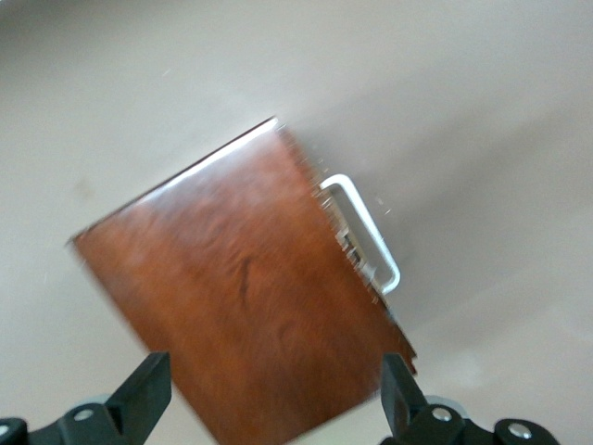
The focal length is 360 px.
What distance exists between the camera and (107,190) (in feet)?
1.876

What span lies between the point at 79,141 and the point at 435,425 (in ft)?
2.047

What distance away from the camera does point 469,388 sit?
0.670 metres

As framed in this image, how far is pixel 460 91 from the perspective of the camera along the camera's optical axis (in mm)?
569

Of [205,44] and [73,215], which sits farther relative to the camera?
[73,215]

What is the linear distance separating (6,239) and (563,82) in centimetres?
93.6

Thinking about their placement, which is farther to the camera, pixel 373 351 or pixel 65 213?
pixel 65 213

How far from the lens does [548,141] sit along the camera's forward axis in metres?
0.590

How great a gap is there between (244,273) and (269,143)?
0.142m

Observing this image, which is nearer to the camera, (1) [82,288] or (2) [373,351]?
(2) [373,351]

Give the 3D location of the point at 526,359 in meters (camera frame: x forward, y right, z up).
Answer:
(0.664, 0.424, -0.248)

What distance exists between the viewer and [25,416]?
63.6 centimetres

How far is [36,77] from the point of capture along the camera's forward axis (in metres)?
0.536

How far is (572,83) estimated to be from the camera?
0.574 m

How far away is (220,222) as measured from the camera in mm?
382

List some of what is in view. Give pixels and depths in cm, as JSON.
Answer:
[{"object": "mahogany box", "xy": [241, 297], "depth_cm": 39.9}]

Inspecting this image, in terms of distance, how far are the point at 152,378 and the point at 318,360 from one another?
31.0 centimetres

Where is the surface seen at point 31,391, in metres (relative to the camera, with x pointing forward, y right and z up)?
(0.629, -0.474, -0.291)
